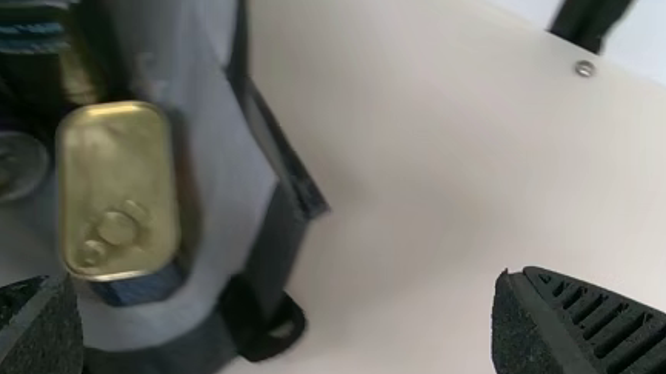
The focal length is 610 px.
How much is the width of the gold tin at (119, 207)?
Roughly 5.5 cm
